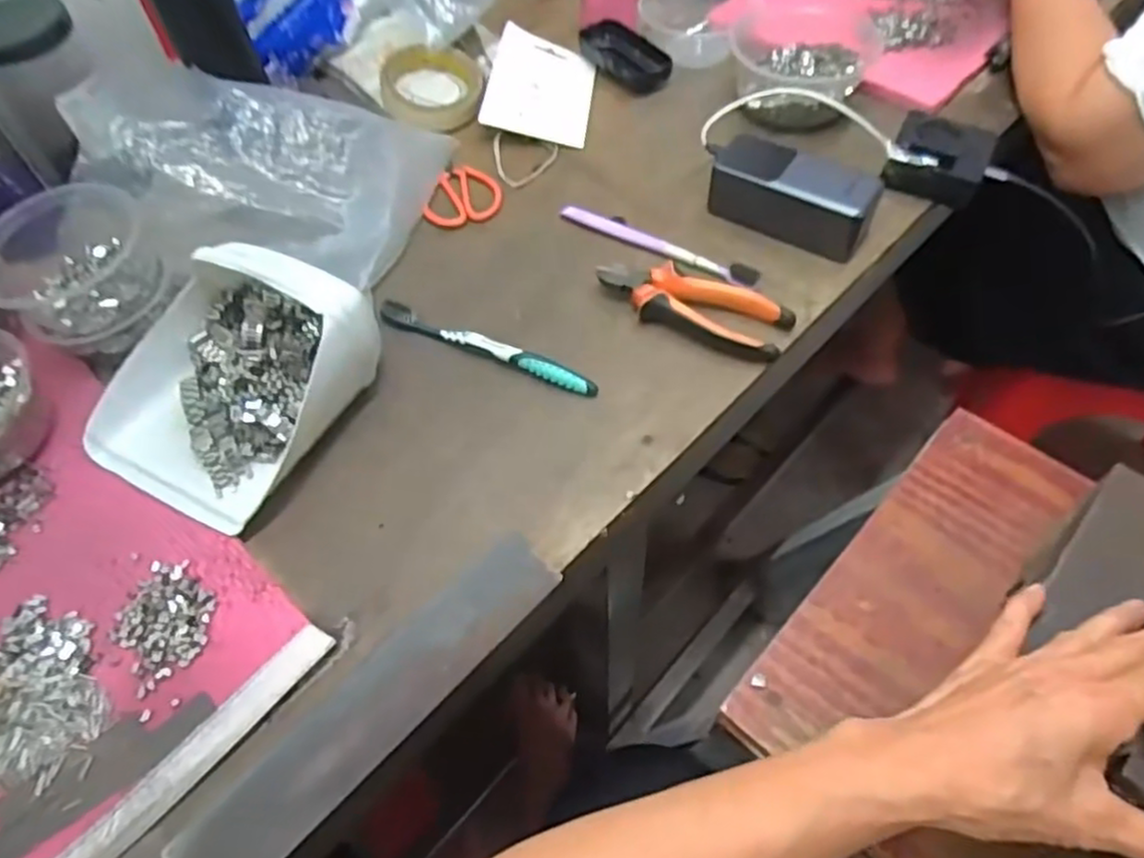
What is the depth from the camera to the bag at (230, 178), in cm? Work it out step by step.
Edges: (56, 106), (436, 185)
Physical size across the line of sight ≈ 32.2 cm
Size in pixels = √((436 − 56)² + (185 − 106)²) = 388 px
Focal length ≈ 720 px
Depth = focal length × physical size / size in pixels = 720 × 32.2 / 388 = 59.8 cm
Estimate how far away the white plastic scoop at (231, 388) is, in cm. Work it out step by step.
Edges: (321, 268), (168, 505)
Physical size across the line of sight ≈ 19.2 cm
Size in pixels = √((321 − 168)² + (505 − 268)²) = 282 px
Depth = focal length × physical size / size in pixels = 720 × 19.2 / 282 = 49.0 cm
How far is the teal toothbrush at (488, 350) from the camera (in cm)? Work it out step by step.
Edges: (381, 308), (597, 390)
Physical size across the line of sight ≈ 17.3 cm
Size in pixels = √((597 − 381)² + (390 − 308)²) = 231 px
Depth = focal length × physical size / size in pixels = 720 × 17.3 / 231 = 53.9 cm
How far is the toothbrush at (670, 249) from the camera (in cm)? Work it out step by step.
Edges: (561, 209), (758, 281)
Physical size across the line of sight ≈ 17.4 cm
Size in pixels = √((758 − 561)² + (281 − 209)²) = 210 px
Depth = focal length × physical size / size in pixels = 720 × 17.4 / 210 = 59.7 cm
